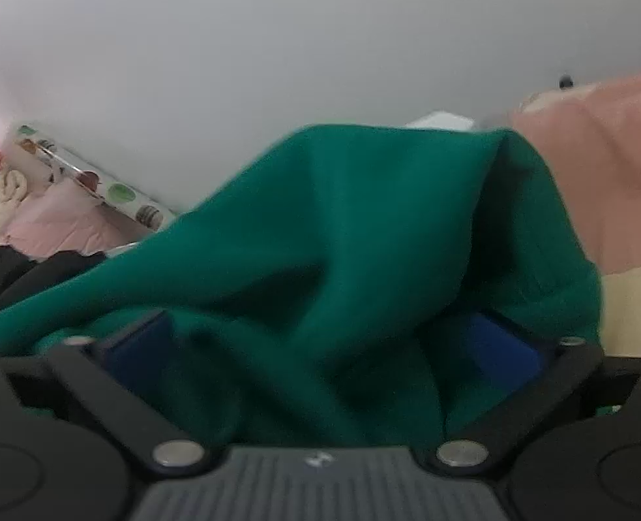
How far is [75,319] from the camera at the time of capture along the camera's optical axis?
0.466 ft

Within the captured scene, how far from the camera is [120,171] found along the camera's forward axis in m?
1.657

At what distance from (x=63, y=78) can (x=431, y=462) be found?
1.742 metres

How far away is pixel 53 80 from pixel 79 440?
5.761 ft

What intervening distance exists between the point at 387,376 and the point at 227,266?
0.194 ft

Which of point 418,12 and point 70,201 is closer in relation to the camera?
point 418,12

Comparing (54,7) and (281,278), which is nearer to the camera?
(281,278)

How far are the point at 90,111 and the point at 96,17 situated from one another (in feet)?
1.155

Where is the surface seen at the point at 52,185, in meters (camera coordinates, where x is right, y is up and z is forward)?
(-0.956, 0.243, 1.537)

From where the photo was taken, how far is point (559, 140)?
0.261m

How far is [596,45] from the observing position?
1078 mm

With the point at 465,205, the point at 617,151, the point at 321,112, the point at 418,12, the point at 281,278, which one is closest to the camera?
the point at 465,205

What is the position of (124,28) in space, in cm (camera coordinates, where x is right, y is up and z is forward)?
(-60.0, 68.3, 126.6)

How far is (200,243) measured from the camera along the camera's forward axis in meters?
0.156

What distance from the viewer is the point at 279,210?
0.164m

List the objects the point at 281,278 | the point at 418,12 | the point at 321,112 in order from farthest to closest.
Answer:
the point at 321,112 → the point at 418,12 → the point at 281,278

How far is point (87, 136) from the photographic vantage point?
1568 mm

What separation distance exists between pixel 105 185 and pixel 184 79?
50.3 cm

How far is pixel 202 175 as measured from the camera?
63.45 inches

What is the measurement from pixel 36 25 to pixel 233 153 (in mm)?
827

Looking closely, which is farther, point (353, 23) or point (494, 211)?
point (353, 23)

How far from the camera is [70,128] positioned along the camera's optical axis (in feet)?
5.100

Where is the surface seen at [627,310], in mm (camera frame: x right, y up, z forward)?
(144, -28, 198)
